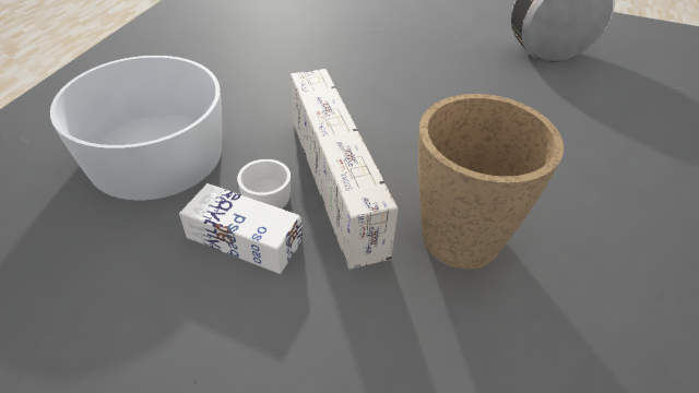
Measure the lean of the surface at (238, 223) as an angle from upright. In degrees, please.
90

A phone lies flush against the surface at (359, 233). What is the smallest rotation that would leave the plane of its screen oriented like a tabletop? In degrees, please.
90

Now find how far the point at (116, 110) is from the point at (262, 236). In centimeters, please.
18

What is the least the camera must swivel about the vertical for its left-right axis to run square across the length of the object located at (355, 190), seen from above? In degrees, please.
19

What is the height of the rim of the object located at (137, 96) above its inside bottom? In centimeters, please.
5

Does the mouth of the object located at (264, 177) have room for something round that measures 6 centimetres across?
no

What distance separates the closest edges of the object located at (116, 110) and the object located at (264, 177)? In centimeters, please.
3

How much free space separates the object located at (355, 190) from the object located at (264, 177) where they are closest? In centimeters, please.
2

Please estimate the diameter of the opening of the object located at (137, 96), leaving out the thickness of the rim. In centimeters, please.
10

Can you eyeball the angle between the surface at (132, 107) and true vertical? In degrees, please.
9

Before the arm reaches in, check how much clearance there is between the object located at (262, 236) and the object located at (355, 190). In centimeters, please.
2

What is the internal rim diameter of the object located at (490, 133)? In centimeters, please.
7

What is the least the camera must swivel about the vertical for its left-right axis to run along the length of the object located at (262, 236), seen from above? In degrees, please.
24

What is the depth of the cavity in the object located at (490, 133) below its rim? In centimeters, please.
8

